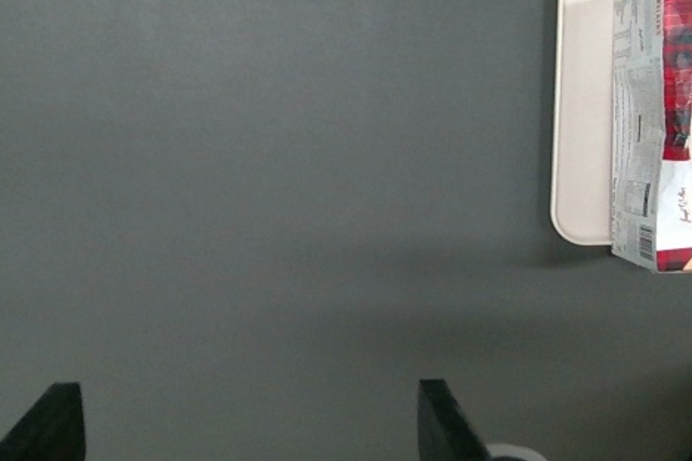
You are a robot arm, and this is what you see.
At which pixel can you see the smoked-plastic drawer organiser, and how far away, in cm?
No smoked-plastic drawer organiser in view, so I can't say.
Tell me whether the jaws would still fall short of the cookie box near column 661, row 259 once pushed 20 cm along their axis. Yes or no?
yes
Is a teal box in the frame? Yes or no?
no
